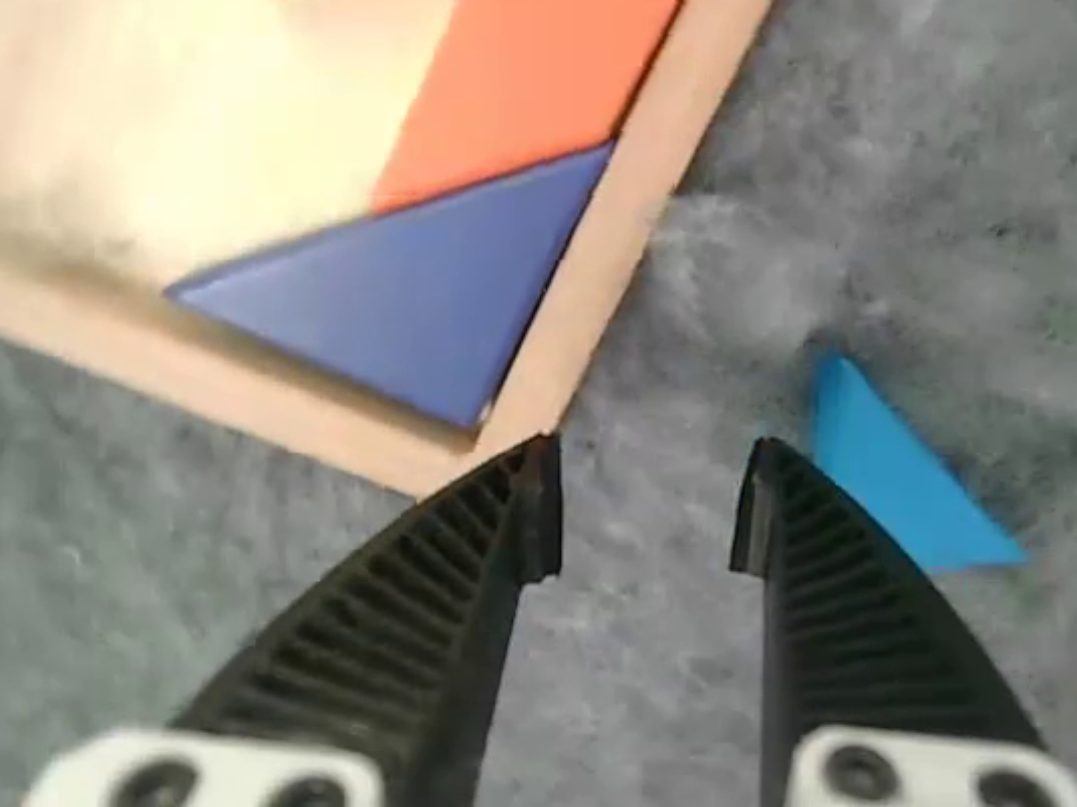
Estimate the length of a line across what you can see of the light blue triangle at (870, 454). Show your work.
True size ≈ 3.9 cm
Edge pixels: (809, 387), (973, 565)
Size in pixels = √((973 - 809)² + (565 - 387)²) = 242 px
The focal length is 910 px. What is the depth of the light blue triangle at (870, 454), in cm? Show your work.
Distance from the camera = focal length × true size / size in pixels = 910 × 3.9 / 242 = 14.7 cm
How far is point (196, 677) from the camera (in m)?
0.161
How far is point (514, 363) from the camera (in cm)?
13.4
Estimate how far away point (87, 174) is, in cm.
13.2
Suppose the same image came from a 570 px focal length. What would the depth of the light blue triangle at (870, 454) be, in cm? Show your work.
Distance from the camera = focal length × true size / size in pixels = 570 × 3.9 / 242 = 9.2 cm
